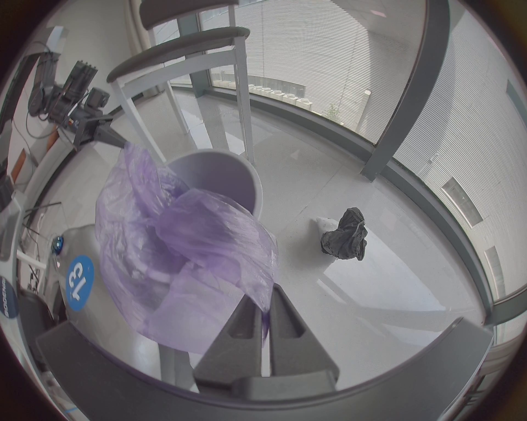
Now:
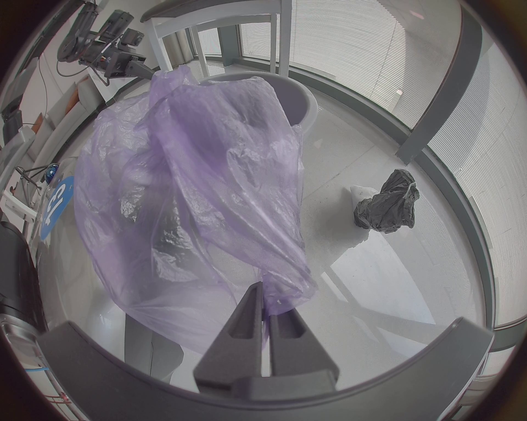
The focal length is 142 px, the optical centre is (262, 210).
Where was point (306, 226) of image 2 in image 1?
[280, 260]
